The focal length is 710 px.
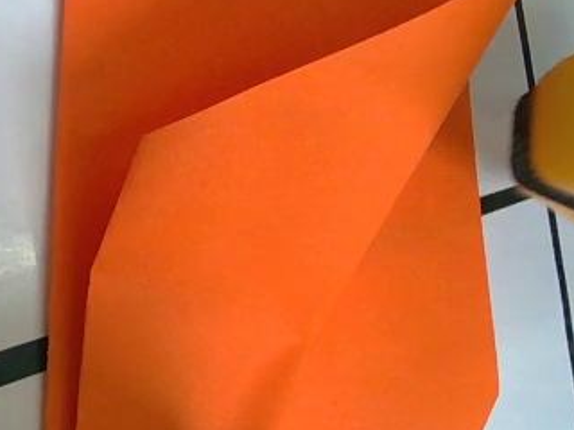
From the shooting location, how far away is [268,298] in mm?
104

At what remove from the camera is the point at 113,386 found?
0.282 feet

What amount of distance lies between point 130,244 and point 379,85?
0.050m

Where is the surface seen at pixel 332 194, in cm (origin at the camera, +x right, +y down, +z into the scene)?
(0.7, -0.3, 11.2)

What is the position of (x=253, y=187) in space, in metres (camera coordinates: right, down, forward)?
(-0.005, -0.004, 0.100)

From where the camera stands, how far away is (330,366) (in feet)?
0.380

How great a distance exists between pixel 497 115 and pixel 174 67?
0.303 feet

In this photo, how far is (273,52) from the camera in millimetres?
113

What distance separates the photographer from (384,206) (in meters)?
0.122

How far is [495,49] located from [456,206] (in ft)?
0.144

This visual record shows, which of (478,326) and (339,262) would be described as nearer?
(339,262)

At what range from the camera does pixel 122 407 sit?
86 millimetres

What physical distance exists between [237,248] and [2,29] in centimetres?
4.2

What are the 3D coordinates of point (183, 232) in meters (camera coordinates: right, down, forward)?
(-0.014, 0.002, 0.093)

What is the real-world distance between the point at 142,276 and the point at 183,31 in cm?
3.6

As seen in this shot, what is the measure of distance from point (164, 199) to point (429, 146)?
0.069m

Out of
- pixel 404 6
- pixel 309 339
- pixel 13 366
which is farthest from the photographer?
pixel 404 6

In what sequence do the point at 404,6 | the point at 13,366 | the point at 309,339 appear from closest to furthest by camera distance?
1. the point at 13,366
2. the point at 309,339
3. the point at 404,6

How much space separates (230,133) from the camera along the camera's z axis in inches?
3.82

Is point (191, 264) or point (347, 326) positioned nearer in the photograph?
point (191, 264)

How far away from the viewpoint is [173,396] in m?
0.091

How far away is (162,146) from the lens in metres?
0.091

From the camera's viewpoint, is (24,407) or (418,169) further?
(418,169)
